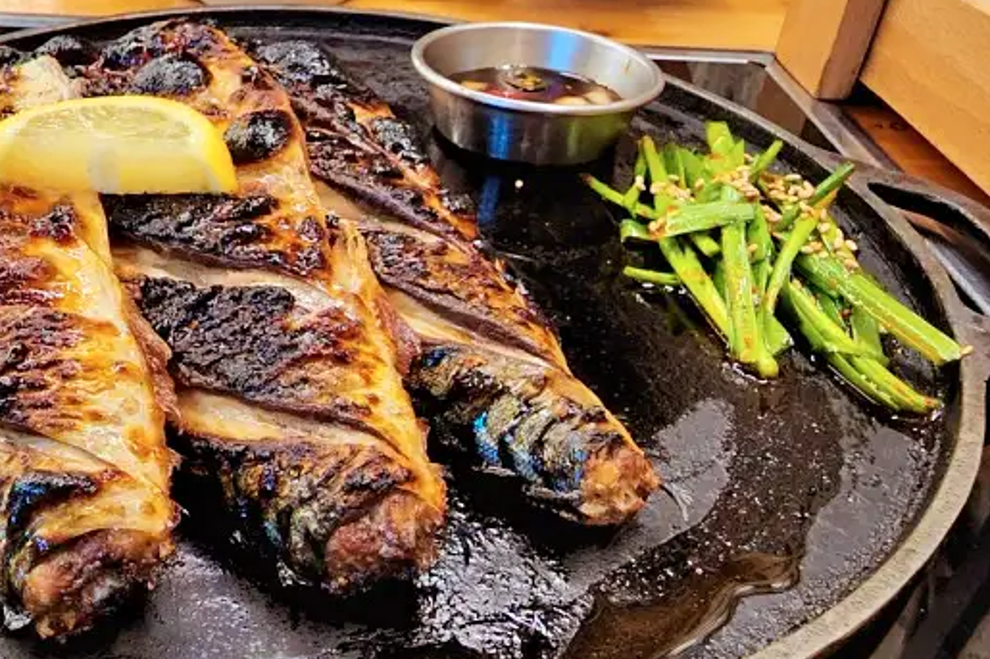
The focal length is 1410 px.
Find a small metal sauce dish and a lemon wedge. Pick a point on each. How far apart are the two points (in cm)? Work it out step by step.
Small metal sauce dish: pixel (531, 118), depth: about 46.6 cm
Lemon wedge: pixel (106, 148), depth: about 37.5 cm
Offset in the image plane: about 12.9 cm
Depth offset = 46.6 - 37.5 = 9.1 cm
Distance = sqrt(offset in the image plane^2 + depth offset^2) = sqrt(12.9^2 + 9.1^2) = 15.8 cm
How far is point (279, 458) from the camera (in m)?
0.323
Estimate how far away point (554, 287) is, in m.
0.422
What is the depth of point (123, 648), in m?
0.307
